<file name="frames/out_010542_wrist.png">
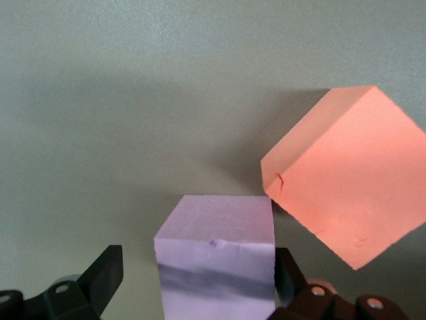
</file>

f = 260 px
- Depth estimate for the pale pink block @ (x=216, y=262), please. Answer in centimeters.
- It's about 12.9 centimeters away.
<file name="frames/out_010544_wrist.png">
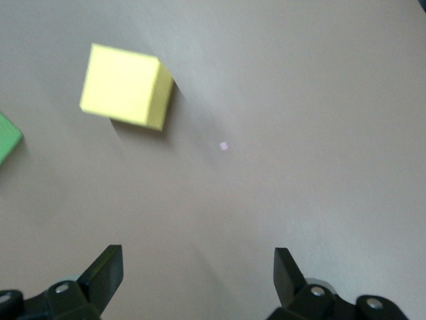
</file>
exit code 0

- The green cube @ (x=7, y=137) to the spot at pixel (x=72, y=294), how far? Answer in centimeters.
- About 27.3 centimeters apart.
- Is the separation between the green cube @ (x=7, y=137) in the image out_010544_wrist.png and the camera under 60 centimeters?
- yes
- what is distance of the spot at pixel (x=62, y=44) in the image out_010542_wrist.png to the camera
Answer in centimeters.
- Its depth is about 17.4 centimeters.
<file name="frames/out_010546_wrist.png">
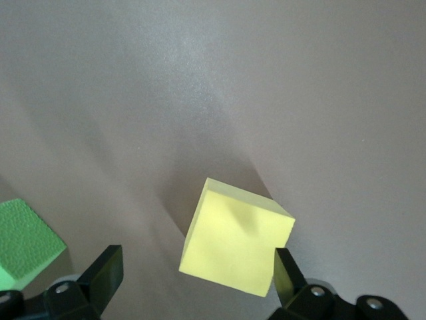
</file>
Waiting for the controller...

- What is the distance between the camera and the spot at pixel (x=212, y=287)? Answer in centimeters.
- Depth: 23.9 centimeters.
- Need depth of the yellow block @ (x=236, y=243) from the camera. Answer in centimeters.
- It's 17.4 centimeters away.
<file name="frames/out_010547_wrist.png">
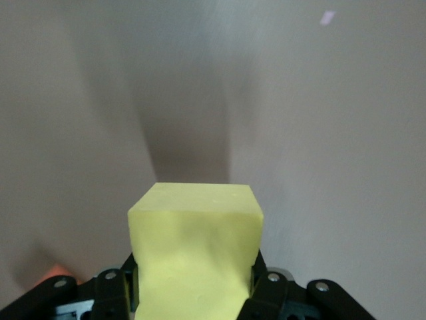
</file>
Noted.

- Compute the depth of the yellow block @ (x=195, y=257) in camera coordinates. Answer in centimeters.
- Roughly 12.1 centimeters from the viewpoint.
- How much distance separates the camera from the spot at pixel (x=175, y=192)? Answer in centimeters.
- Close to 15.0 centimeters.
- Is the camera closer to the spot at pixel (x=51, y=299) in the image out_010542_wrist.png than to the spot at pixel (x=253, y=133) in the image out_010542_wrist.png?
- yes
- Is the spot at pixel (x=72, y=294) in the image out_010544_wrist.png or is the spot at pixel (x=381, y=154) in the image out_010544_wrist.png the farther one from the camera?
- My answer is the spot at pixel (x=381, y=154) in the image out_010544_wrist.png.
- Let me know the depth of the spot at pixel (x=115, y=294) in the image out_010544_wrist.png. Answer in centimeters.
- Somewhere near 30.5 centimeters.
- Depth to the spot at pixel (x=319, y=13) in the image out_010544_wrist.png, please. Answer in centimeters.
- Approximately 27.8 centimeters.
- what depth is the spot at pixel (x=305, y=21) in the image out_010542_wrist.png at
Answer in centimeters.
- It's about 14.8 centimeters away.
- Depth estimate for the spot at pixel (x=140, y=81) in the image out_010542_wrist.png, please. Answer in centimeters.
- Approximately 17.2 centimeters.
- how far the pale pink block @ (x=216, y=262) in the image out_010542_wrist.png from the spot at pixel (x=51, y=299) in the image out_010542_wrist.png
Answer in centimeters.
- Around 7.1 centimeters, point to point.
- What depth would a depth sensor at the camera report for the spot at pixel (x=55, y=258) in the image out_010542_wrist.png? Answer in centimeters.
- 22.4 centimeters.
